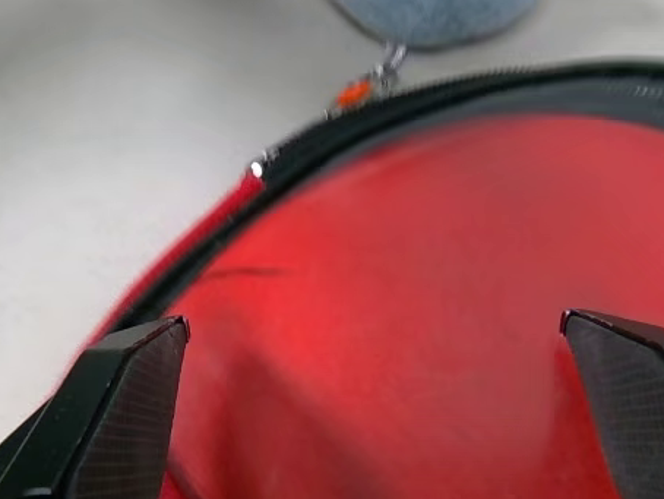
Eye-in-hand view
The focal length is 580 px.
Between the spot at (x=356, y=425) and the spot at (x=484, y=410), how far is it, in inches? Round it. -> 1 in
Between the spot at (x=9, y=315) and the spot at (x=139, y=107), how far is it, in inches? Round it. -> 3 in
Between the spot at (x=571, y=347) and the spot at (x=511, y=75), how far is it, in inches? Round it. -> 3 in
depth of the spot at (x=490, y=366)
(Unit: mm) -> 107 mm
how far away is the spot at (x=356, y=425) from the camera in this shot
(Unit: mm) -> 104 mm
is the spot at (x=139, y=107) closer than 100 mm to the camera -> No
